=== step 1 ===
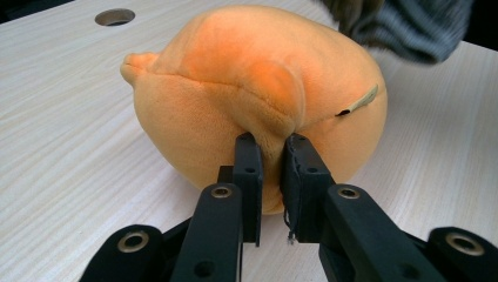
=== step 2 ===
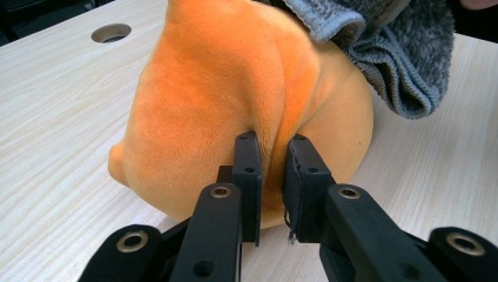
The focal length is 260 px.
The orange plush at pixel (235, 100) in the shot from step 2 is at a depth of 10 cm.
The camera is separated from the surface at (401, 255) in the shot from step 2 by 5 cm.
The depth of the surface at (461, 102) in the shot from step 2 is 24 cm.
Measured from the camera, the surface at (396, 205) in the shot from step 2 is 17 cm away.
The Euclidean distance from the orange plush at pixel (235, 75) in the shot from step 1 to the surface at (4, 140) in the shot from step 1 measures 22 cm.
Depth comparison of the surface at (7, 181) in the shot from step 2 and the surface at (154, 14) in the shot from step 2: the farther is the surface at (154, 14) in the shot from step 2.
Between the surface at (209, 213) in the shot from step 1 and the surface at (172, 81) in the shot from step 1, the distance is 6 cm.
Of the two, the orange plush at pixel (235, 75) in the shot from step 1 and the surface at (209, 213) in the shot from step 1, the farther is the orange plush at pixel (235, 75) in the shot from step 1.
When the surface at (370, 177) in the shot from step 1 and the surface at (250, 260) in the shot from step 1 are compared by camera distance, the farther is the surface at (370, 177) in the shot from step 1.
